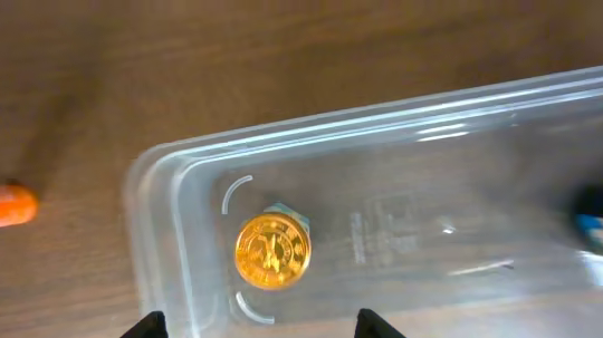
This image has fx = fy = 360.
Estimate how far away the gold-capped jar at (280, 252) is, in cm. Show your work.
True span ~ 3.9 cm
Opposite edges: (241, 229), (306, 268)
Apparent span = sqrt((306 - 241)**2 + (268 - 229)**2) = 76 px
Depth = focal length * true span / apparent span = 360 * 3.9 / 76 = 18.5 cm
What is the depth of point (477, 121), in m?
0.230
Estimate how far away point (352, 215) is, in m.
0.240
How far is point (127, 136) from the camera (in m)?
0.253
